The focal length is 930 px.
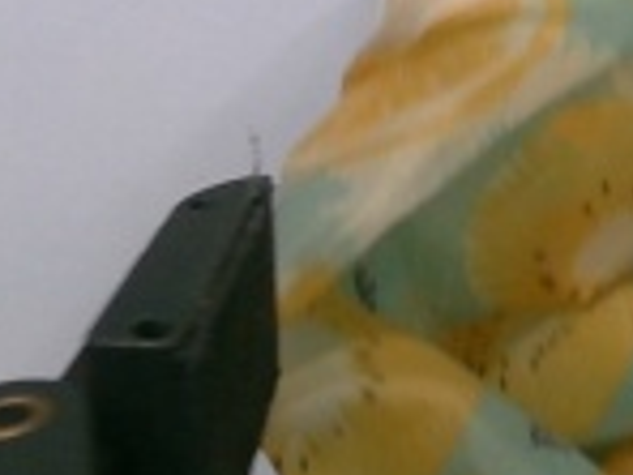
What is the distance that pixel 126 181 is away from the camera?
247 millimetres

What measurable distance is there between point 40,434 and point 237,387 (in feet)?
0.075

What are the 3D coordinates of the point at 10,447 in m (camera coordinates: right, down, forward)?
(-0.021, 0.015, 0.068)

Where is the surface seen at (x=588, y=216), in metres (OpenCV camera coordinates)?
(0.050, -0.004, 0.167)

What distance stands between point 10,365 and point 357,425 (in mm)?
123

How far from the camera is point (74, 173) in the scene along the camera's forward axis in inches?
9.94

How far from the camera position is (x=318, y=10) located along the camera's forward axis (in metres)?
0.266

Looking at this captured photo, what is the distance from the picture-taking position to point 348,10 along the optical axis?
10.39 inches

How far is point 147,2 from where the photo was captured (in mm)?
281

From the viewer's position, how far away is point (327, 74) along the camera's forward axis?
0.831ft

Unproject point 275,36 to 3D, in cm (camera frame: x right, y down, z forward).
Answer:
(-1.1, -5.7, 26.4)

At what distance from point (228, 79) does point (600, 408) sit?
144 mm

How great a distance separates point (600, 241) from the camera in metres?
0.169

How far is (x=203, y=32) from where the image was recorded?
0.270 meters

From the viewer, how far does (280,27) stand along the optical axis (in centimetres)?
26.5
